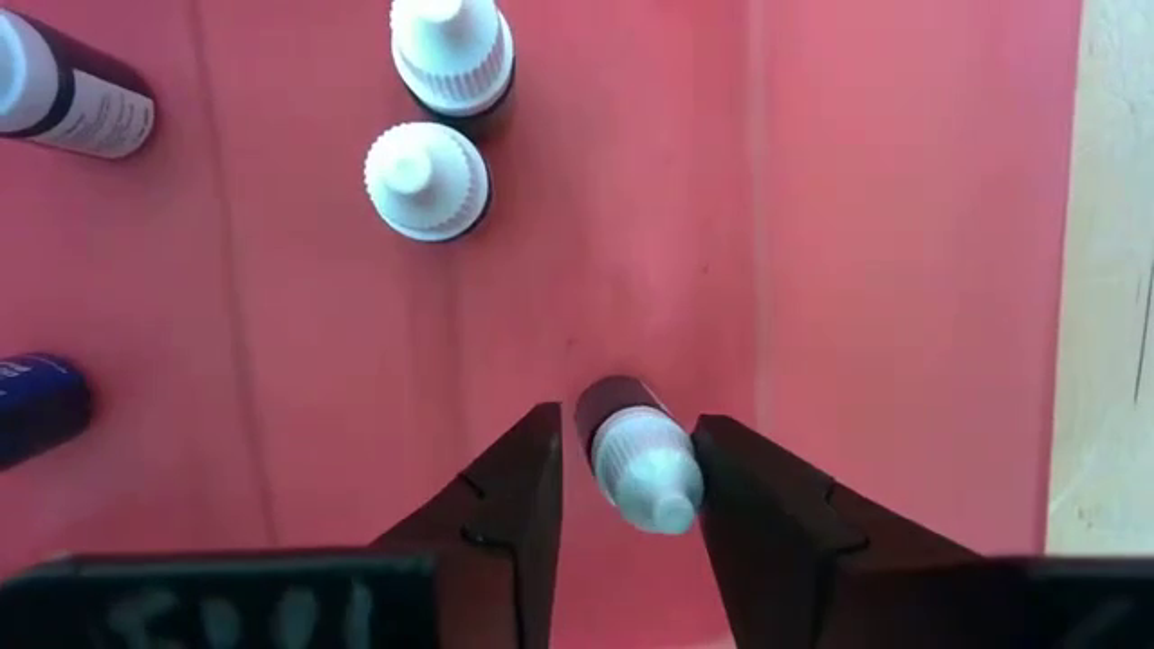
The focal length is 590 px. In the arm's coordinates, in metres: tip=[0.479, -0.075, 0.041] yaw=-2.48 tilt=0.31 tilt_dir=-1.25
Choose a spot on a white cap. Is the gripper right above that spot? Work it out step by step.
White cap: at (641, 458)
Where the gripper would land: (636, 431)
Gap right in the image ≈ -0.004 m
Gap up in the image ≈ 0.000 m
Image right, in the arm's axes = (cos(yaw), sin(yaw)) = (cos(-2.48), sin(-2.48)) = (-0.789, -0.614)
Image up, in the arm's axes = (-sin(yaw), cos(yaw)) = (0.614, -0.789)
Move = gap right × image right + gap up × image up = -0.004 × (-0.789, -0.614) + 0.000 × (0.614, -0.789) = (0.003, 0.002) m
Goal = tip + move = (0.479, -0.075) + (0.003, 0.002) = (0.482, -0.073) m
Distance to move = √(0.003² + 0.002²) = 0.004 m
Lined up (within 0.02 m)? 0.004 < 0.02, so yes
